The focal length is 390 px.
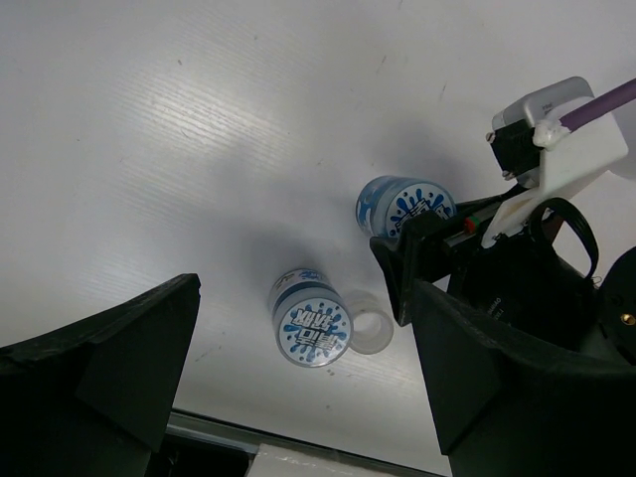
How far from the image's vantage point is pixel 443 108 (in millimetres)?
365

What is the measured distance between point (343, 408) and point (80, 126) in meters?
0.36

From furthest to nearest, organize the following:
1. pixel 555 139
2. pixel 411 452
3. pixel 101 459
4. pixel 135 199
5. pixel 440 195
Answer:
pixel 411 452, pixel 135 199, pixel 440 195, pixel 555 139, pixel 101 459

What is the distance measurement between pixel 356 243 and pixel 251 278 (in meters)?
0.10

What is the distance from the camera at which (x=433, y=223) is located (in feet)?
0.71

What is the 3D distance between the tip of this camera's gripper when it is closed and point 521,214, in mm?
134

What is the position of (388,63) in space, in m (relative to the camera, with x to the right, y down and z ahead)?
(0.062, -0.159, 0.346)

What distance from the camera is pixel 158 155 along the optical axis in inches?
12.83

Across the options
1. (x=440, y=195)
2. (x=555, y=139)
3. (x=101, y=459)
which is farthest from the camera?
(x=440, y=195)

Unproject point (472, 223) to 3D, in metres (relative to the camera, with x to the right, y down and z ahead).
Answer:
(0.085, -0.010, 0.214)

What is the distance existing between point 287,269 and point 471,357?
0.939ft

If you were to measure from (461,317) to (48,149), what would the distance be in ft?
1.12

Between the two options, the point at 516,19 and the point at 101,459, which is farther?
the point at 516,19

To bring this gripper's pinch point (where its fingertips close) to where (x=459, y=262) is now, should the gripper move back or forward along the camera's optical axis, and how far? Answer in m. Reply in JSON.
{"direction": "forward", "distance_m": 0.068}

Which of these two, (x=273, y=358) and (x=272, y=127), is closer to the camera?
(x=272, y=127)

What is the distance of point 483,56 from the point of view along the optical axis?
36.1 centimetres

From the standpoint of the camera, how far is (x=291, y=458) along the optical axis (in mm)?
412

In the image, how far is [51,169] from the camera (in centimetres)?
31.2

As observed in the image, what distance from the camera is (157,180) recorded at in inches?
12.98

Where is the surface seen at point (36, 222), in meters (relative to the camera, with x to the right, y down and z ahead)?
(-0.233, -0.016, 0.319)

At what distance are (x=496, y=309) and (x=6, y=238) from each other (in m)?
0.37

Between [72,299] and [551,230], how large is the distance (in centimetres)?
37.3

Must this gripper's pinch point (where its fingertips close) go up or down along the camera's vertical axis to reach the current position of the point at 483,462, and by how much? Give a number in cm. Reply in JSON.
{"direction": "down", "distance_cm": 3.2}

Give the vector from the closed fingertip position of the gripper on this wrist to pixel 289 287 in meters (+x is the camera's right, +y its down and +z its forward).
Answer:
(-0.018, 0.022, 0.184)

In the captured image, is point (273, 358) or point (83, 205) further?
point (273, 358)

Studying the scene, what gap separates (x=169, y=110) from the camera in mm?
320

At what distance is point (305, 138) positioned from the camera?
34.6cm
